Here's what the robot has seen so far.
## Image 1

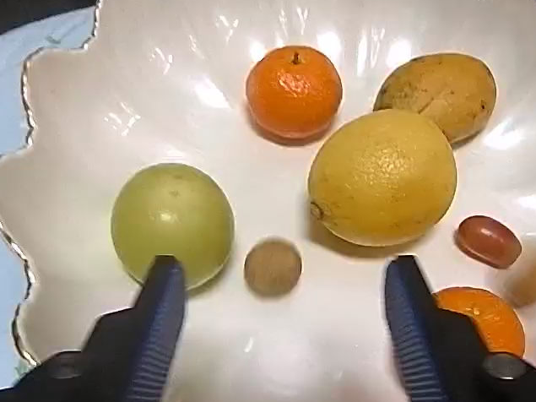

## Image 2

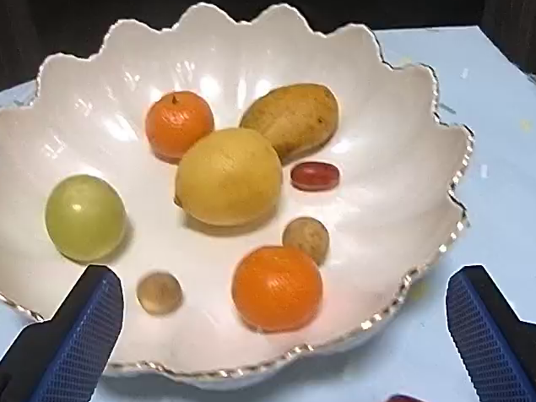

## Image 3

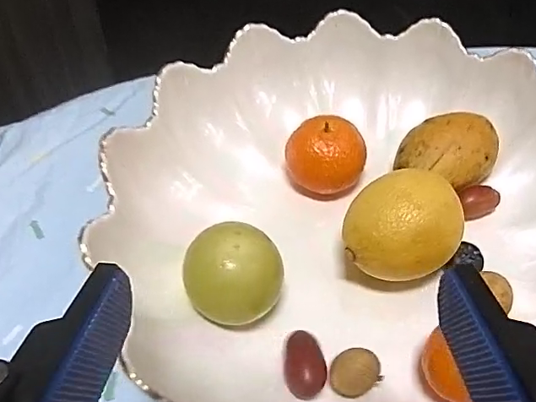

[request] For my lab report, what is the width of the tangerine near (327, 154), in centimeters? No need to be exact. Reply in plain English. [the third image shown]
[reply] To grasp the tangerine near (327, 154), the gripper must open about 5 centimetres.
